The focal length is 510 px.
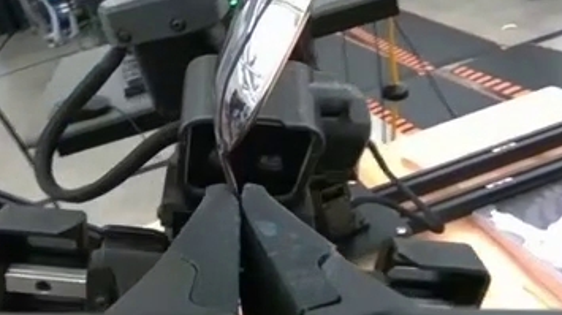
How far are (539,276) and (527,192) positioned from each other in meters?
0.116

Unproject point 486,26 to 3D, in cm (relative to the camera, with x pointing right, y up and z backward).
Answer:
(125.0, 82.0, -336.9)

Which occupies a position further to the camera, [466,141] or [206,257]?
[466,141]

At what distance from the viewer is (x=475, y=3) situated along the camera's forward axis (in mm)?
3760

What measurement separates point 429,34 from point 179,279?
3620mm

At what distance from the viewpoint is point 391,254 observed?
21.4 centimetres

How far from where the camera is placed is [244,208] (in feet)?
0.307

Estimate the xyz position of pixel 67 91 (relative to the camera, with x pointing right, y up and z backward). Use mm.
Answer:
(-439, 135, -991)

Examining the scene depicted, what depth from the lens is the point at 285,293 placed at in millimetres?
70

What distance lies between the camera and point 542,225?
534mm

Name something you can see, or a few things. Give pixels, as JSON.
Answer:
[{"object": "metal spoon", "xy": [231, 165]}]

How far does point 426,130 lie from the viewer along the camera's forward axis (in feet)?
2.356

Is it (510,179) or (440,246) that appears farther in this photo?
(510,179)

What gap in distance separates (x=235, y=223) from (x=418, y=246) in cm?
14.4

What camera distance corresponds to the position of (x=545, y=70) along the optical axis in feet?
8.960

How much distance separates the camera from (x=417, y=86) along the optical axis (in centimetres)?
284.7

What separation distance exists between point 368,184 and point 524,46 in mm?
2765
